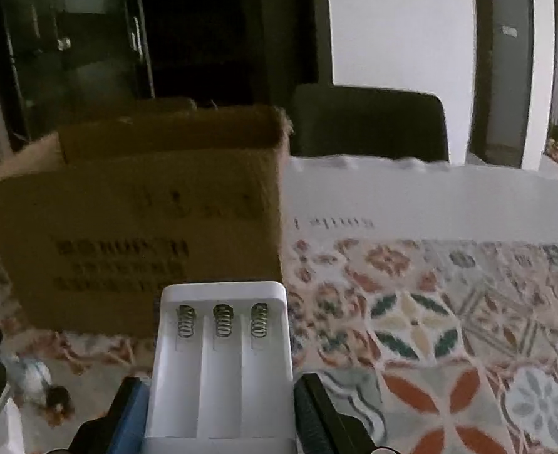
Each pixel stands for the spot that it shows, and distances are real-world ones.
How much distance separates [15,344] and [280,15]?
5.159ft

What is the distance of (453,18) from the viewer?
4.150 feet

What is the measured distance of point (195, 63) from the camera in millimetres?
1511

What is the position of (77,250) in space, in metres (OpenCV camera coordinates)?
(-0.143, 0.014, 0.249)

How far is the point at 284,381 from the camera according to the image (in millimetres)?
118

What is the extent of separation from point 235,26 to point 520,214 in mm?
1360

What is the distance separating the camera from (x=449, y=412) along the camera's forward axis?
22.7cm

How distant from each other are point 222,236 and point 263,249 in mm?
27

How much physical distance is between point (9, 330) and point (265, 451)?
321 mm

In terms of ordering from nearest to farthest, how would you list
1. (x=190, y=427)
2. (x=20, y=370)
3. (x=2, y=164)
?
1. (x=190, y=427)
2. (x=20, y=370)
3. (x=2, y=164)

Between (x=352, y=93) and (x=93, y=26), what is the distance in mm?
1184

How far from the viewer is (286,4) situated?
4.735 ft

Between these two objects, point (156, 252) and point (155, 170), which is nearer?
point (155, 170)

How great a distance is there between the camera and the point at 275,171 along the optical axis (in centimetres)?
22.3

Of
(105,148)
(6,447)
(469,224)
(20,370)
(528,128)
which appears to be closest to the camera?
(6,447)

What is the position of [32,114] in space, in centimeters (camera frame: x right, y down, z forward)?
(-111.7, -57.8, 149.9)

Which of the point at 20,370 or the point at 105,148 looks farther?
the point at 105,148

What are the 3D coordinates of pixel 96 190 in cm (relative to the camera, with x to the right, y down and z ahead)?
(-11.5, -2.6, 22.7)

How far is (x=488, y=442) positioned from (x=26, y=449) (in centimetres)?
31.6

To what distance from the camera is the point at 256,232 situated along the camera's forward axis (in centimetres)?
24.0

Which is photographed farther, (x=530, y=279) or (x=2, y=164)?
(x=530, y=279)

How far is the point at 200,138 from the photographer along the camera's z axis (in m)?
0.353

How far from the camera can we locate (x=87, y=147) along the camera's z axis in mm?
356
